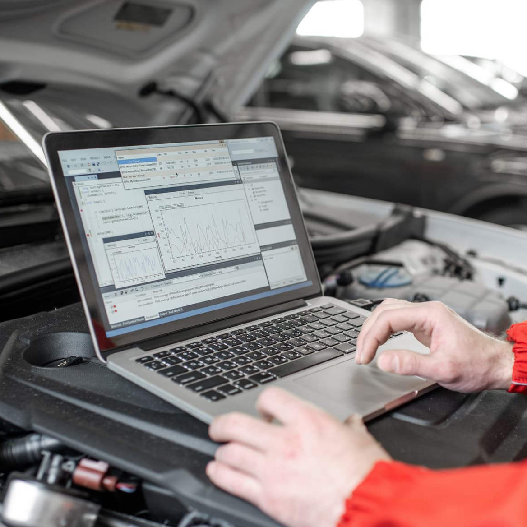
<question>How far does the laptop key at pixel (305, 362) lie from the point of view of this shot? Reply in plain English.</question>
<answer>It's roughly 0.853 meters from the lens.</answer>
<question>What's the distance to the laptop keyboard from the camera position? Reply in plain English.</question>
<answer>About 0.864 meters.</answer>
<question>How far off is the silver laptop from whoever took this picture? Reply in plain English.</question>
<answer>About 0.933 meters from the camera.</answer>
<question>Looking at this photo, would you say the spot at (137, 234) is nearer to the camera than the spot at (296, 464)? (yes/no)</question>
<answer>No</answer>
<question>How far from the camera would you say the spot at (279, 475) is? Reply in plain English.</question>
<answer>Approximately 0.682 meters.</answer>
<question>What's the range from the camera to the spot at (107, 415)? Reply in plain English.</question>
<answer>The depth is 0.774 meters.</answer>
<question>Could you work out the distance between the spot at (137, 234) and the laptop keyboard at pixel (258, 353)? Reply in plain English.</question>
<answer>Straight line: 0.163 meters.</answer>
